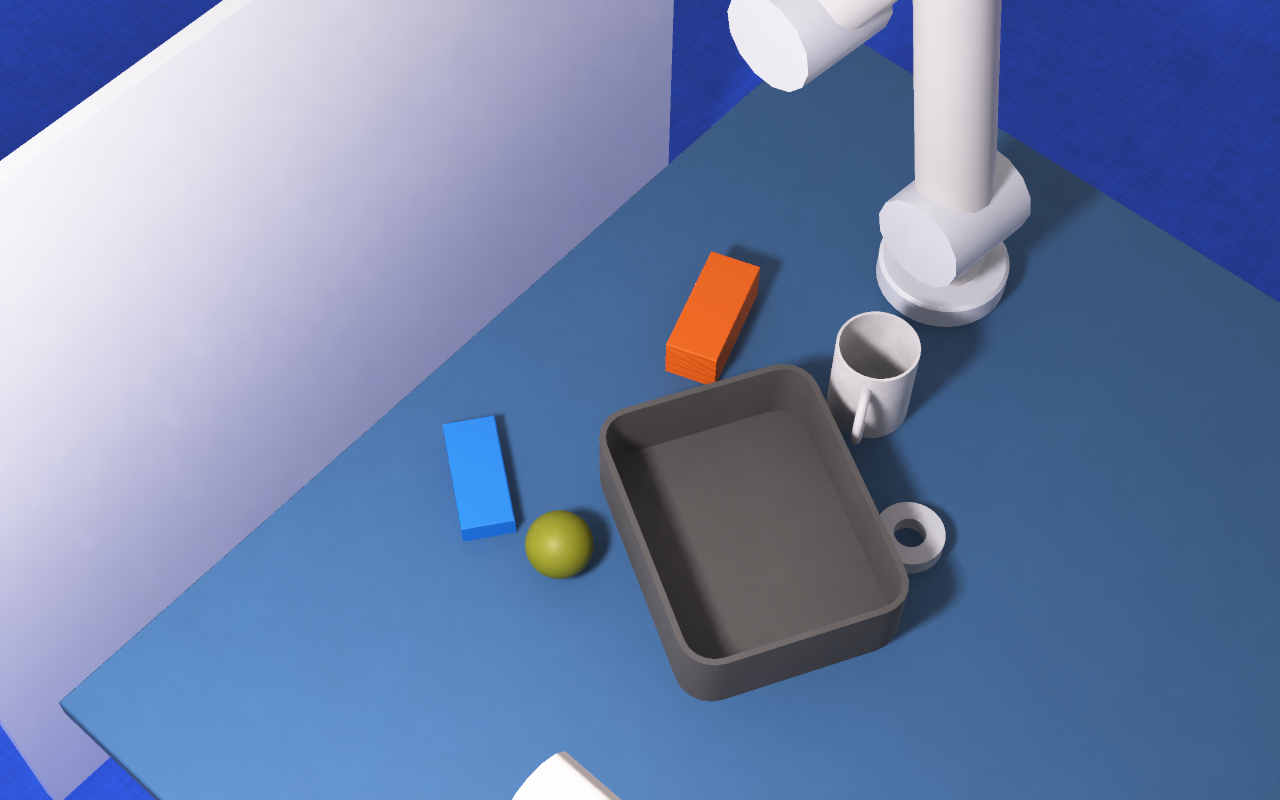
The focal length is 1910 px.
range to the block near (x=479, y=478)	1.90 m
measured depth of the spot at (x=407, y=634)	1.83 m
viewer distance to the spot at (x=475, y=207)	2.39 m
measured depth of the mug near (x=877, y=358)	1.98 m
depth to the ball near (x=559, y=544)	1.82 m
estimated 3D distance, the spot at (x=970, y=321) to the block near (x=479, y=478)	0.55 m
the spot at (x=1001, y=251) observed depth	2.04 m
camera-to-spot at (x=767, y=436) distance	1.95 m
